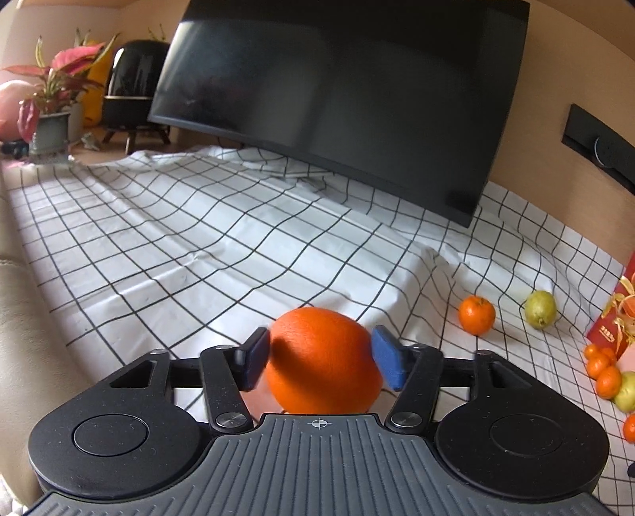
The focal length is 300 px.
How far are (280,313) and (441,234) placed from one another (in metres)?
0.344

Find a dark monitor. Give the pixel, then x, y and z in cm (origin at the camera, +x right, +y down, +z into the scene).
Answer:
[345, 103], at (4.3, -24.4, 41.1)

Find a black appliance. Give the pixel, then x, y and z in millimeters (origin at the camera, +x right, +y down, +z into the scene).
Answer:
[131, 83], at (-468, -447, 536)

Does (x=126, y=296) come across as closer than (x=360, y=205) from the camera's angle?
Yes

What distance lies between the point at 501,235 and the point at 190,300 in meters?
0.477

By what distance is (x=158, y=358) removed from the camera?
8.1 cm

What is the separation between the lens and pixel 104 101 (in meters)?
0.543

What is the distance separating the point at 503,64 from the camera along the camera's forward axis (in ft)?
0.968

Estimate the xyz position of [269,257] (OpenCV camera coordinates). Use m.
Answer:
(-0.053, -0.005, 0.321)

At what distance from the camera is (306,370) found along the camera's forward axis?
120 mm

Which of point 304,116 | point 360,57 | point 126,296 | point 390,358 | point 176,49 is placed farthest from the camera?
point 176,49

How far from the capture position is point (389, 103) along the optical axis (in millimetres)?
385

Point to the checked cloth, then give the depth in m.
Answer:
(179, 238), 0.324 m

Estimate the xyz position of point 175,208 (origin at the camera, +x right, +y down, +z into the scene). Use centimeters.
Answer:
(-19.7, -7.3, 37.4)

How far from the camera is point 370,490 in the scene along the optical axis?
4.1cm

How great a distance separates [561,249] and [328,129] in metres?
0.489

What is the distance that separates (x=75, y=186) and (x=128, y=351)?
0.383 meters

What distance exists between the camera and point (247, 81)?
1.512 ft

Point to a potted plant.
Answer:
(52, 103)

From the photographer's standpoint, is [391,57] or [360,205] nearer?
[391,57]

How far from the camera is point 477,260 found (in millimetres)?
435
